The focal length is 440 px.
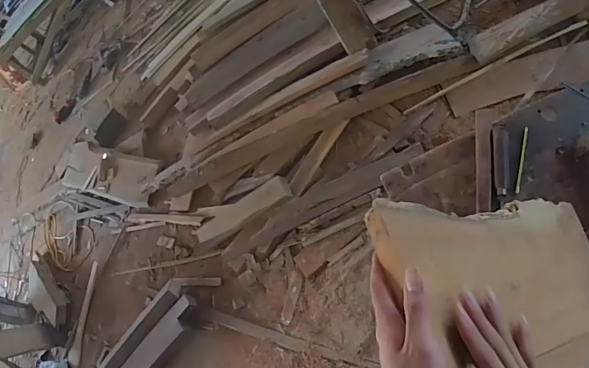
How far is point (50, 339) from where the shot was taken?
2.307 meters

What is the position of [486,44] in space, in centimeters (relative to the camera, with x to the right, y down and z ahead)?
(79.0, -63.9, 169.8)

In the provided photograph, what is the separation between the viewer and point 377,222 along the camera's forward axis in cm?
39.0

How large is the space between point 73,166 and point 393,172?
257.8 cm

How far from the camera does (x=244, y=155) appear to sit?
6.693 feet

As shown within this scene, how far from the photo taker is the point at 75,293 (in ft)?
7.789

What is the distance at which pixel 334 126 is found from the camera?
1906 millimetres

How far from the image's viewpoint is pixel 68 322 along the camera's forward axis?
229.9cm

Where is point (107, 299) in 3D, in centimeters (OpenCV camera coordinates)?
(-108.3, 58.6, 224.7)

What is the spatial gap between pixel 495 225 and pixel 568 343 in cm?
17.9

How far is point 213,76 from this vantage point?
2303 millimetres

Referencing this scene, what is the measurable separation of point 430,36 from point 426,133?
18.18 inches

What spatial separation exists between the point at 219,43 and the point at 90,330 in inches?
70.09

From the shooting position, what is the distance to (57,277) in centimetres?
251.0

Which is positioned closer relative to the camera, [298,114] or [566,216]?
[566,216]

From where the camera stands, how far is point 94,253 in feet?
8.107

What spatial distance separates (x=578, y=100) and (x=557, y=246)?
381mm

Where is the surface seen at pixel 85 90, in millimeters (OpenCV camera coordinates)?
(-1821, -859, 3401)

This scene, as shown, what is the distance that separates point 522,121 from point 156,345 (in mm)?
1754
